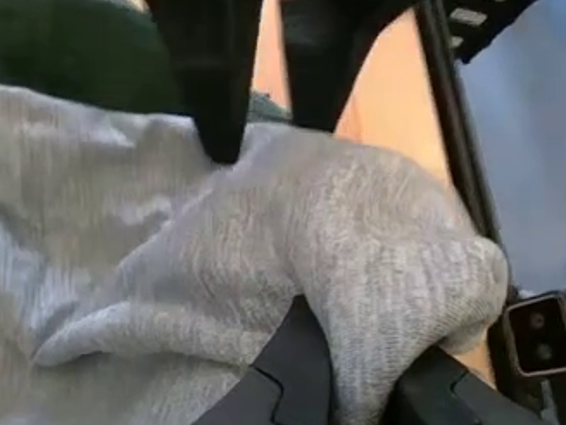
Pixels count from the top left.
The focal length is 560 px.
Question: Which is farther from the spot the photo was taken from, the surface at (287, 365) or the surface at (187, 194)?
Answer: the surface at (187, 194)

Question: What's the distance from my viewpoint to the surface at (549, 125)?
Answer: 175.1 cm

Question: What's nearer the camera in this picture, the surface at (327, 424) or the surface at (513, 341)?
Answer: the surface at (327, 424)

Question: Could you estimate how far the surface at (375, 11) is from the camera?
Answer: 22.3 cm

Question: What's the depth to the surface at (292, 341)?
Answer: 8.3 cm

